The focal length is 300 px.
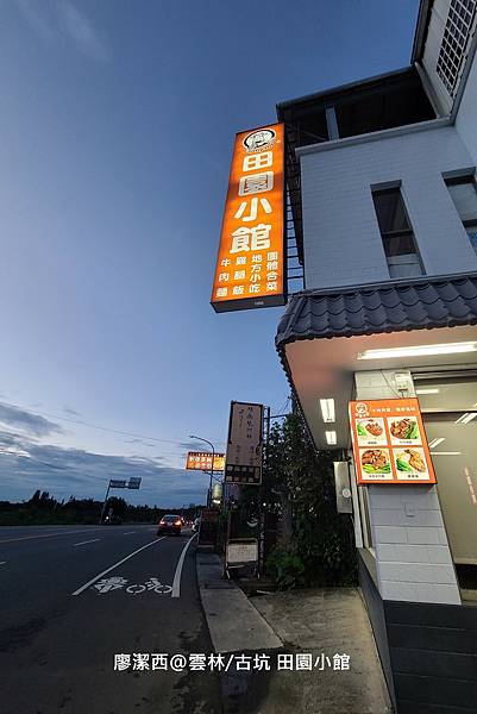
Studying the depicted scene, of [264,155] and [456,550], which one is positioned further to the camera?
[264,155]

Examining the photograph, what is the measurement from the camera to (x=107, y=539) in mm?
18188

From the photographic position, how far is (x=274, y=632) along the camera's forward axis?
15.1 ft

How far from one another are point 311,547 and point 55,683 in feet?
18.2

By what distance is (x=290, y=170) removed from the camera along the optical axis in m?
9.18

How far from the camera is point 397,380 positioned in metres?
4.08

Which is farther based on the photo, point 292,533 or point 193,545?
point 193,545

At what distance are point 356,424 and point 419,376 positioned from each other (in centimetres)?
123

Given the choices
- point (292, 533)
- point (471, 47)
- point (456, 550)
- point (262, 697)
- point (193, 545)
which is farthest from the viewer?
point (193, 545)

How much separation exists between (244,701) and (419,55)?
42.0ft

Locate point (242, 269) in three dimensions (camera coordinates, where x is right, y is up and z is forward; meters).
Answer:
(0.06, 1.51, 5.14)

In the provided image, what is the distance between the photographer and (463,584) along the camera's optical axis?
403 centimetres

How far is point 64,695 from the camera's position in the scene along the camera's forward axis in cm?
313

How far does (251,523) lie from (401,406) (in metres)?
14.4

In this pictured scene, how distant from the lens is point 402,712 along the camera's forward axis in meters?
2.74

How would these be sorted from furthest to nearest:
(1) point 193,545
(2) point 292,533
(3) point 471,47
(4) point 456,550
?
(1) point 193,545, (2) point 292,533, (3) point 471,47, (4) point 456,550

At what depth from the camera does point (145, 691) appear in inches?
127

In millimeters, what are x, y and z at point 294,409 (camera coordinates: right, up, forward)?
(2125, -2012, 11320)

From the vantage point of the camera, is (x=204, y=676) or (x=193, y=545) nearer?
(x=204, y=676)

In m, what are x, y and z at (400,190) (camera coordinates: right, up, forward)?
(3.07, 3.15, 5.64)

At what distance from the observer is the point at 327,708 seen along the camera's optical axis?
2.91m

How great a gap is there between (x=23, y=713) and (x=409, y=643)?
3761 mm

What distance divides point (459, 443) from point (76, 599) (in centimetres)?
800
